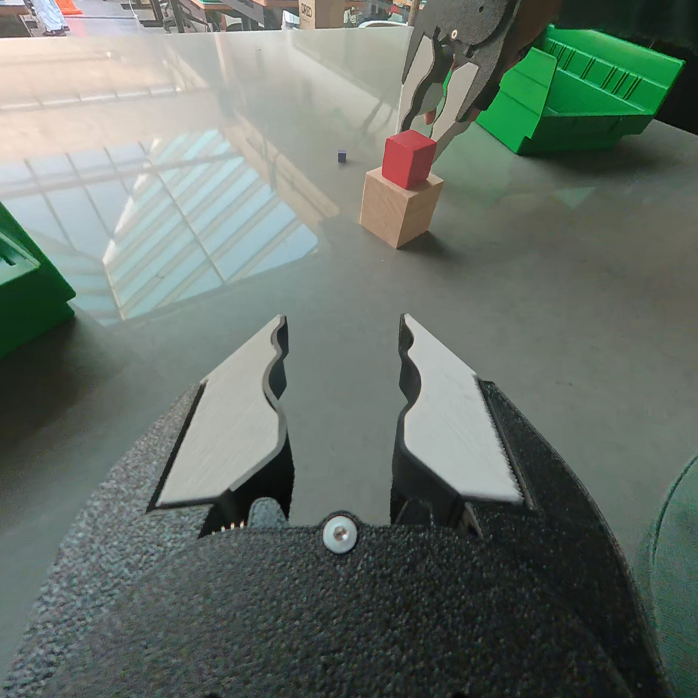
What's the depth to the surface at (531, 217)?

about 34 cm

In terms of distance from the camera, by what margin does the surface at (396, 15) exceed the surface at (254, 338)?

about 382 cm

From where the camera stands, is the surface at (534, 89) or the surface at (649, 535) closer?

the surface at (649, 535)

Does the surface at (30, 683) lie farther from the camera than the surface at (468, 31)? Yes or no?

no

